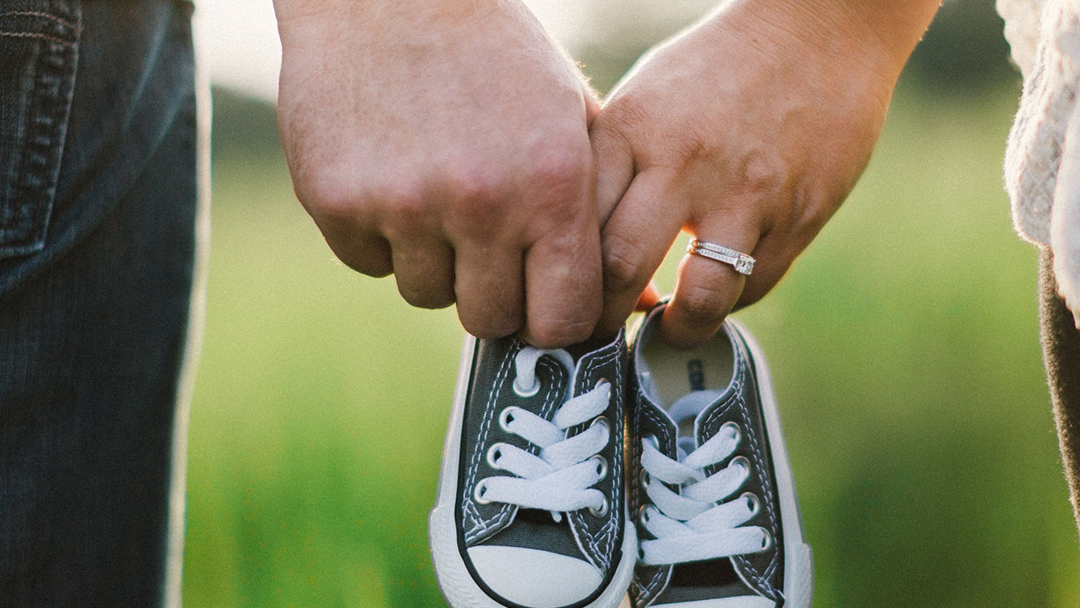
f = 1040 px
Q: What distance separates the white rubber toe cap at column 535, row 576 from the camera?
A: ~28.5 centimeters
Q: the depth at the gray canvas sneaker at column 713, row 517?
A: ~31.9 centimeters
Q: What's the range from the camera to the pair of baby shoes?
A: ~31.5 centimeters
